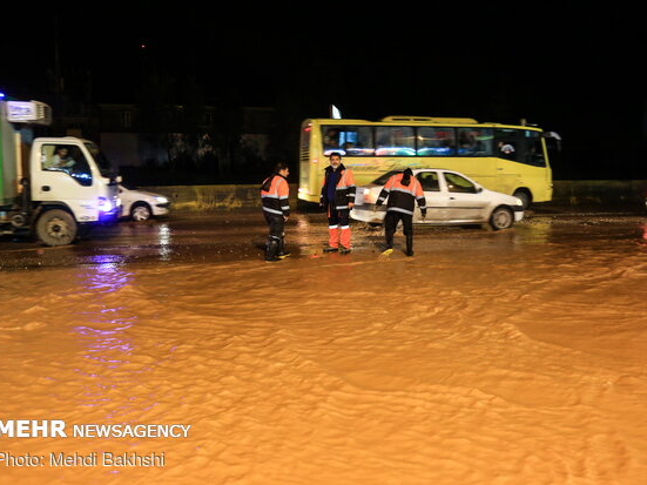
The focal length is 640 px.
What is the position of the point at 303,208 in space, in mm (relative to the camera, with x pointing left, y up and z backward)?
(728, 1244, -23563)

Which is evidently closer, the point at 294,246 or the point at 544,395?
the point at 544,395

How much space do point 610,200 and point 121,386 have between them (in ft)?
86.0

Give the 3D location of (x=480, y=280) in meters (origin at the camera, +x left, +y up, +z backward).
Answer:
(-2.36, -0.56, -9.64)

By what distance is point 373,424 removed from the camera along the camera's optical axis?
469cm

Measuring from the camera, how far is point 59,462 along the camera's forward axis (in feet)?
13.7

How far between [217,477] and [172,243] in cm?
1039

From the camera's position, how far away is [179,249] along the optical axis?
1301cm

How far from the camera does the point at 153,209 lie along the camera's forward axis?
19.0 meters

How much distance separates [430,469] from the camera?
4036mm

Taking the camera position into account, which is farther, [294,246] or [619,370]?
[294,246]

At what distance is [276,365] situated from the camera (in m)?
5.93

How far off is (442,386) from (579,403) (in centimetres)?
108

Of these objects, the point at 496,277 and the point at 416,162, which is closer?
the point at 496,277

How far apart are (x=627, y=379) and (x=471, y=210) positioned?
10482mm

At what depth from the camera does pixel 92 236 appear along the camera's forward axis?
604 inches

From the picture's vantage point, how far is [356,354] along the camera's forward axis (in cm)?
624

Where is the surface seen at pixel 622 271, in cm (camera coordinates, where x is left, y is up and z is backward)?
(-482, -47, -1029)

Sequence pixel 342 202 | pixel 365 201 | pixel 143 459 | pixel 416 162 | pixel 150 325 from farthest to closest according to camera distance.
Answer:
pixel 416 162
pixel 365 201
pixel 342 202
pixel 150 325
pixel 143 459

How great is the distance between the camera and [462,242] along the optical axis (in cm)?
1393

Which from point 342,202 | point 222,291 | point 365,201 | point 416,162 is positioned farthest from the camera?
point 416,162

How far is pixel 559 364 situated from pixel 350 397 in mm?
2102

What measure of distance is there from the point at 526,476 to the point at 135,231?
45.2 ft
